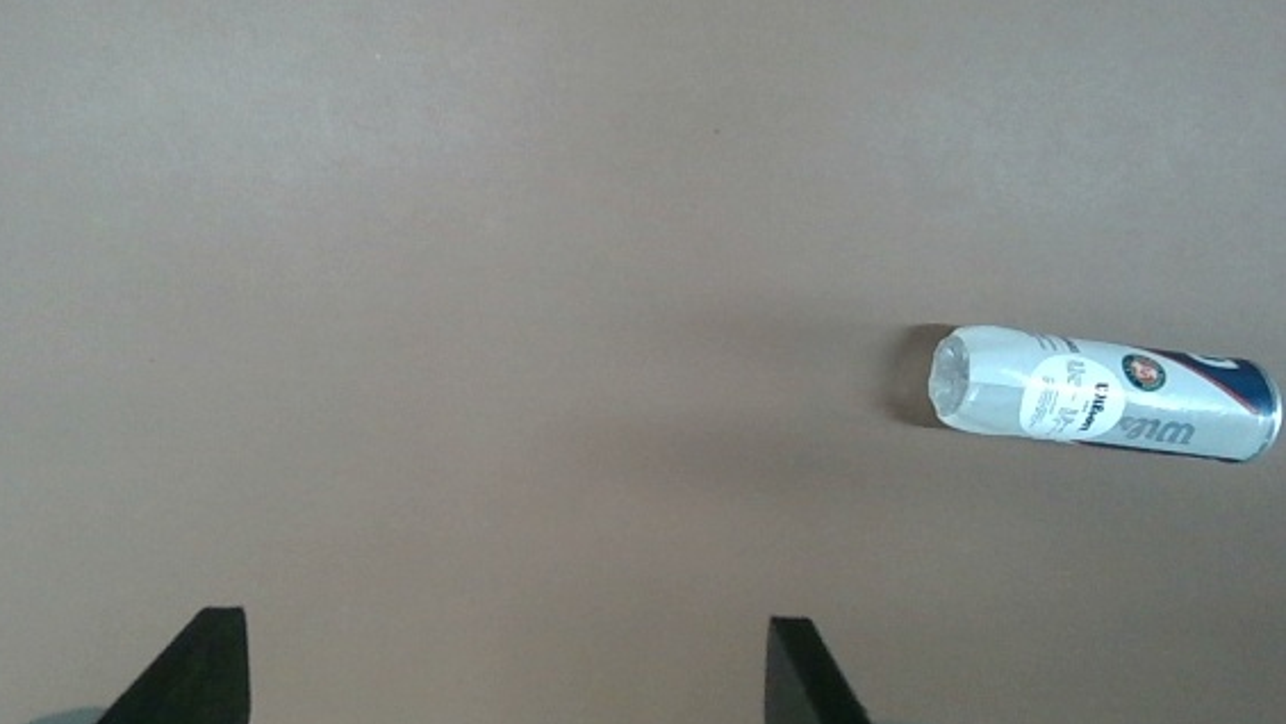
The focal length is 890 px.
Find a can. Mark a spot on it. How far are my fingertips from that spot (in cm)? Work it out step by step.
Where the fingertips would meet: at (509, 666), depth ≈ 16.4 cm
Can: at (1004, 381), depth ≈ 58.5 cm
Ahead = object depth − fingertip depth = 58.5 − 16.4 = 42.1 cm
Right of the fingertips ≈ 30.4 cm
Down from the fingertips ≈ -3.0 cm
Straight-line distance = √(ahead² + right² + down²) = √(42.1² + 30.4² + (-3.0)²) = 52.0 cm
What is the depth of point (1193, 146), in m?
0.635
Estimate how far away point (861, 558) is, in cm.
67.8
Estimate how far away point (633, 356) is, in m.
0.648
